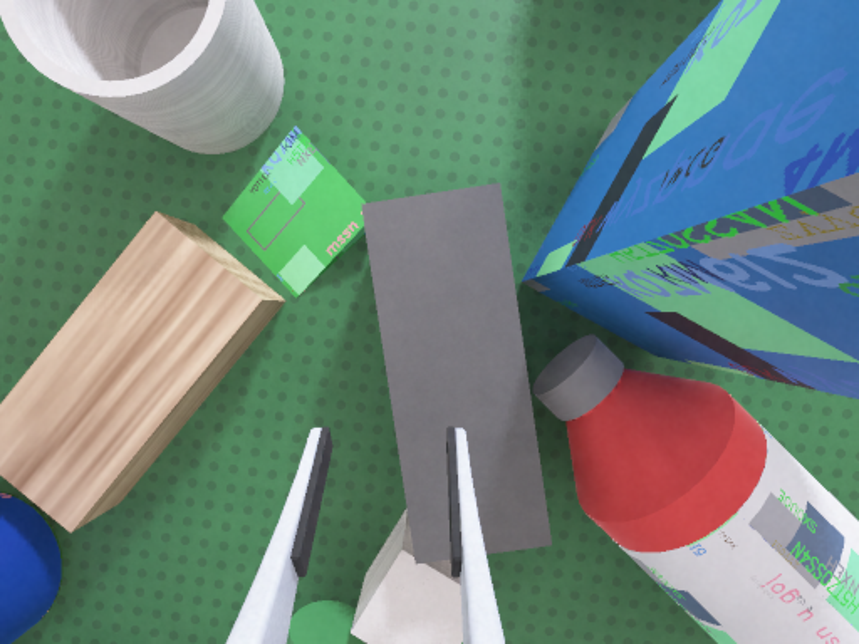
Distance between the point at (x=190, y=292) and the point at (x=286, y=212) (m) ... 0.049 meters
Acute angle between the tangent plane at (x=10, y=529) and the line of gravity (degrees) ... 0 deg
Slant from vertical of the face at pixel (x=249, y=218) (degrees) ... 74 deg
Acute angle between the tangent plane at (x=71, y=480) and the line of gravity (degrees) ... 90 deg
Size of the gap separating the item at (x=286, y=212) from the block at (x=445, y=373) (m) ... 0.004 meters
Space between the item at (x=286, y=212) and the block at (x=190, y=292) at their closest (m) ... 0.004 meters
